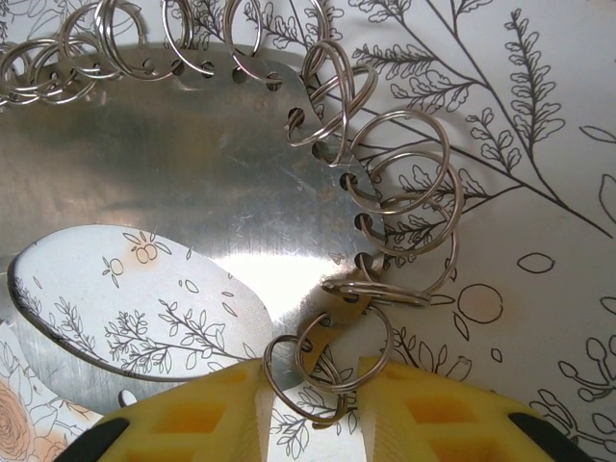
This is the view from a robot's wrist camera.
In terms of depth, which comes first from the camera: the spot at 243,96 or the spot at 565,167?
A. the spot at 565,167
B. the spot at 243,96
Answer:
A
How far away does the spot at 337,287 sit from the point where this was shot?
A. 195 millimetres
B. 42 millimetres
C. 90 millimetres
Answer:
C
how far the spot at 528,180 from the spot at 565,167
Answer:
6 millimetres.
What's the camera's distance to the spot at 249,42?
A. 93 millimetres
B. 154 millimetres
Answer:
A
